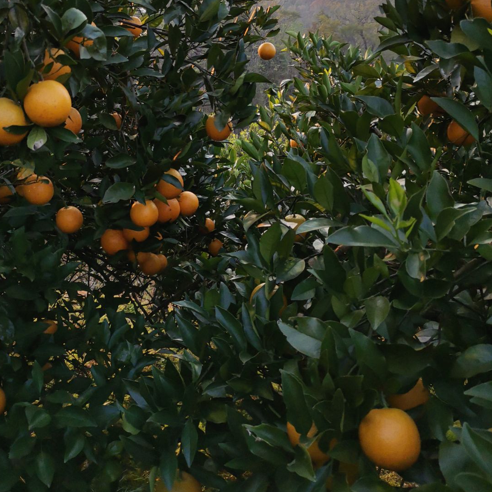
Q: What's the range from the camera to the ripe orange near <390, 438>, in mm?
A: I'd estimate 760 mm.
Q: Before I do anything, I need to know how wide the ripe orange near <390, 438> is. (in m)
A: 0.078 m wide.
